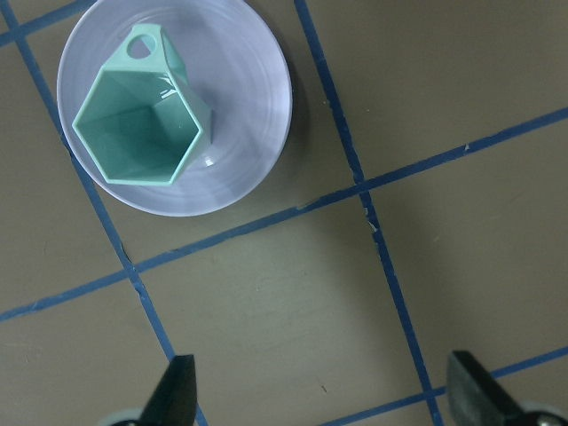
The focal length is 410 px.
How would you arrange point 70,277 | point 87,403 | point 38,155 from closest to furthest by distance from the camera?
point 38,155, point 70,277, point 87,403

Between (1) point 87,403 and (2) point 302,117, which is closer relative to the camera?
(2) point 302,117

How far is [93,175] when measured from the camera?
0.365 meters

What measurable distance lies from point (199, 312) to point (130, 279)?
7.7cm

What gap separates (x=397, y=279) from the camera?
1.350ft

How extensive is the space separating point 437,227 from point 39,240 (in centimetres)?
39.3

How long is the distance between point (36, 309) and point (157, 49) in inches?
12.15

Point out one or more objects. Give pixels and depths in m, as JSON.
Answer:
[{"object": "cup", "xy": [142, 134], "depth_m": 0.358}]

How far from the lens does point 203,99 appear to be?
0.373 meters

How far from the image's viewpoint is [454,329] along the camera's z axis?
0.423 m

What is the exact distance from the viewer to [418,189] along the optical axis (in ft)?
1.285

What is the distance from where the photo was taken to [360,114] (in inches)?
14.83

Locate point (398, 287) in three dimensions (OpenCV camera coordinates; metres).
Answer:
(0.113, 0.073, 0.413)

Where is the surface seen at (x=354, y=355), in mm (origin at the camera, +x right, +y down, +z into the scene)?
(71, 148, 432)

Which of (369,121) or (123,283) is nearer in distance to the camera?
(369,121)

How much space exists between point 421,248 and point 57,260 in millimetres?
362

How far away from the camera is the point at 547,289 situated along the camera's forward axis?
41.2 centimetres

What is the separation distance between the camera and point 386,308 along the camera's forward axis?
1.375 ft
